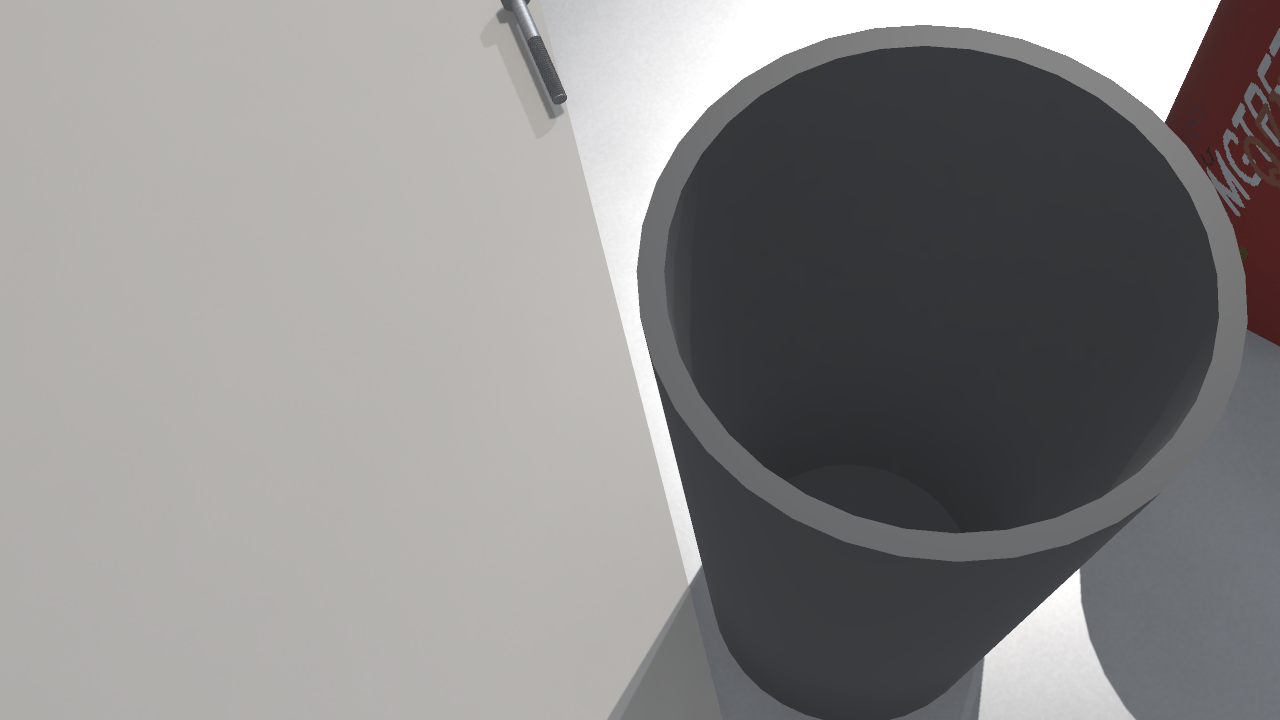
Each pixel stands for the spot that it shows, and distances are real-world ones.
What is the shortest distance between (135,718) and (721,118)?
0.149 m

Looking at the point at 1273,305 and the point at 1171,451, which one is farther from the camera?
the point at 1273,305

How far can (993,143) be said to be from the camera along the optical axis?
212mm

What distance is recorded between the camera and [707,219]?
0.205m

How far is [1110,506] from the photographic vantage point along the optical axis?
0.574ft

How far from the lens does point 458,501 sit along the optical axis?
293 mm

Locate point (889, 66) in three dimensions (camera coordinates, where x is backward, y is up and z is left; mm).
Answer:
(-202, 34, -29)

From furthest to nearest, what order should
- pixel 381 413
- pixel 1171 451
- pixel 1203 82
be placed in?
pixel 381 413 → pixel 1203 82 → pixel 1171 451

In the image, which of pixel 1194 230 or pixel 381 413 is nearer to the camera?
pixel 1194 230

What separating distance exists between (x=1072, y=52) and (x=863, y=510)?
0.105 meters

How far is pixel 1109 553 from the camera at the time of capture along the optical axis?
287mm

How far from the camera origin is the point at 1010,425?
253 mm

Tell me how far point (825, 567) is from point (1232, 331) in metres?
0.050

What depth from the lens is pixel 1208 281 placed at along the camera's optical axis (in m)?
0.188

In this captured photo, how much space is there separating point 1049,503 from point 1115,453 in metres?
0.030

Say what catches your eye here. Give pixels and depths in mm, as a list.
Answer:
- cup (925, 348): 255 mm

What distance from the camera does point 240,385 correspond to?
0.303 m

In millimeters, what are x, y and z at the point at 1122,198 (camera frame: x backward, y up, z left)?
(-203, 19, -57)
